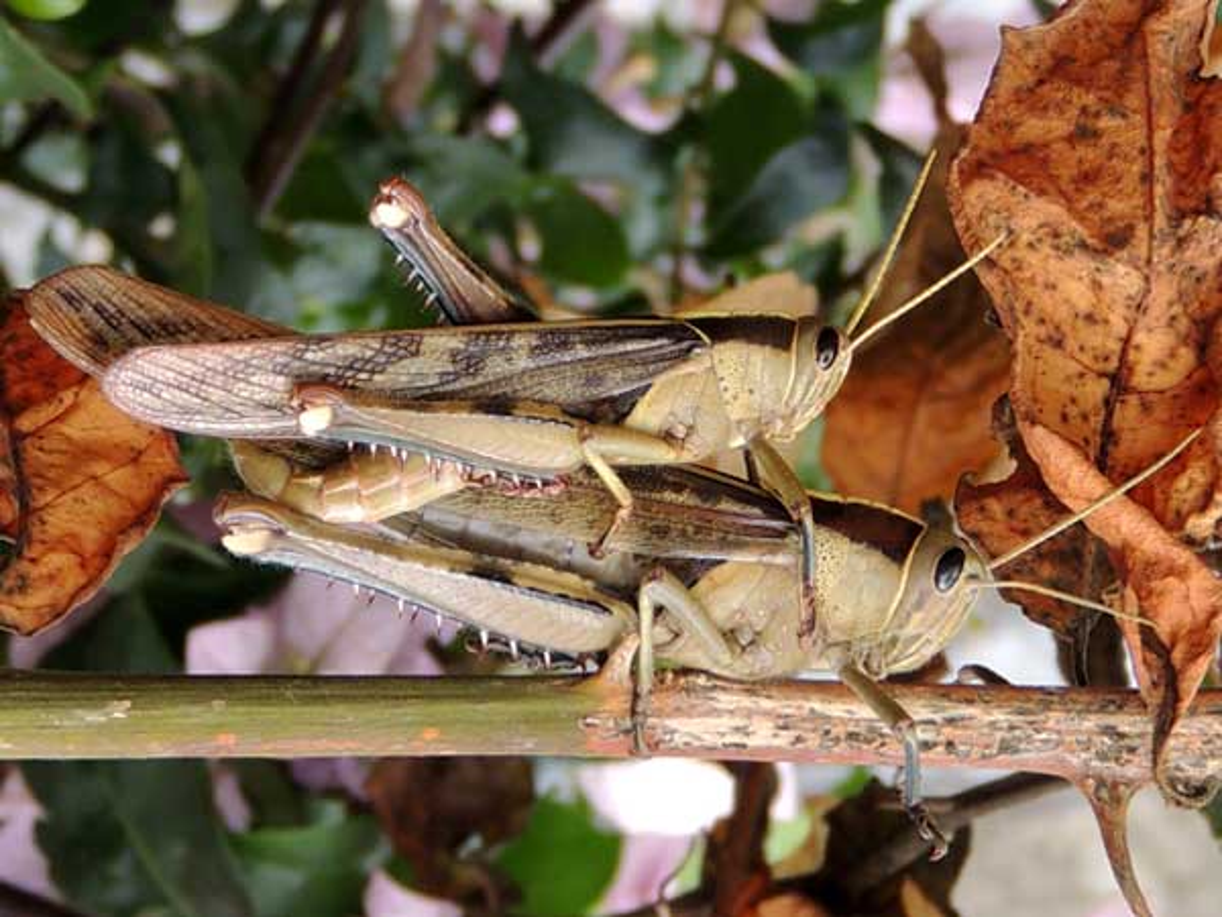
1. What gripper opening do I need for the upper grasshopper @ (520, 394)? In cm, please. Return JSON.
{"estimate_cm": 1.4}
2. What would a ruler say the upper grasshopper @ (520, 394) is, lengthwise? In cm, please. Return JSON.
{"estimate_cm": 6.3}
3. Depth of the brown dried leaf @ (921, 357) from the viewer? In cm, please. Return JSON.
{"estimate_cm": 19.9}
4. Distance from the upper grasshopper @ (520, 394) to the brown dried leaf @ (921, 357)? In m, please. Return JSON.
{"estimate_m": 0.041}
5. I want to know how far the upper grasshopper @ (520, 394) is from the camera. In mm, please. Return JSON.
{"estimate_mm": 174}
